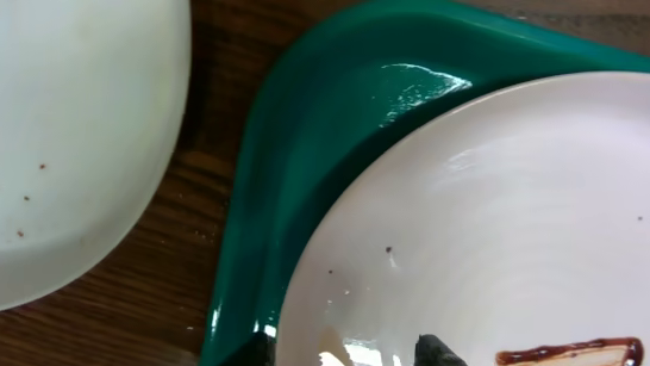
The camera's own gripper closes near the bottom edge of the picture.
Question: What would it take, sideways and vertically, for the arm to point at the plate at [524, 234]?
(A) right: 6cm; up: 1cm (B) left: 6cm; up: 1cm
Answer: A

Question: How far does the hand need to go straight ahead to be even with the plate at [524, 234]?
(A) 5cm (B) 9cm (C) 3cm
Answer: A

